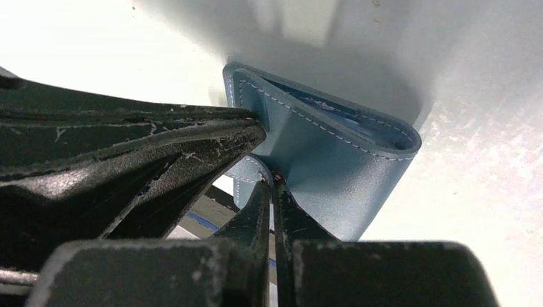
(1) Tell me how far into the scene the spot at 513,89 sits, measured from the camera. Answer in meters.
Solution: About 0.073 m.
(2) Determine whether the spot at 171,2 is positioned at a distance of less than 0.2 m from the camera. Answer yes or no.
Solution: Yes
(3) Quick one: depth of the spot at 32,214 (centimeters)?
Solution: 8.2 cm.
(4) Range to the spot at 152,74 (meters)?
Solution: About 0.150 m.
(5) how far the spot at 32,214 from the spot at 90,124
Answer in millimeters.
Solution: It's about 29 mm.
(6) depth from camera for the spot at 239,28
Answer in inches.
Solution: The camera is 4.0 in from the spot at 239,28.
